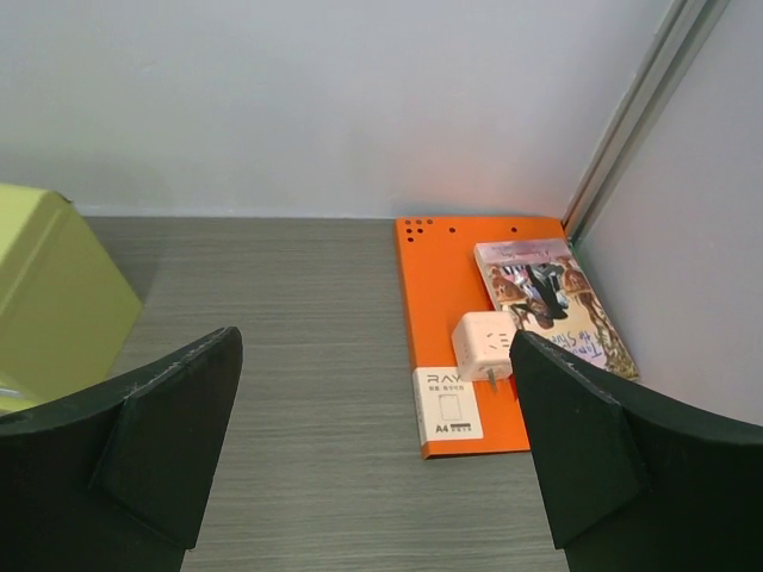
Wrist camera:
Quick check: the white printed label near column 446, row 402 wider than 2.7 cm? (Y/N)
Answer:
Y
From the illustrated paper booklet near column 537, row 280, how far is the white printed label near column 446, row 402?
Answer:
Around 18.8 cm.
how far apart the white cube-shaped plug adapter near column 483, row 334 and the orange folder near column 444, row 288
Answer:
Roughly 10.9 cm.
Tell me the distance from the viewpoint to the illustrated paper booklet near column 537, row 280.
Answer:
The depth is 55.9 cm.
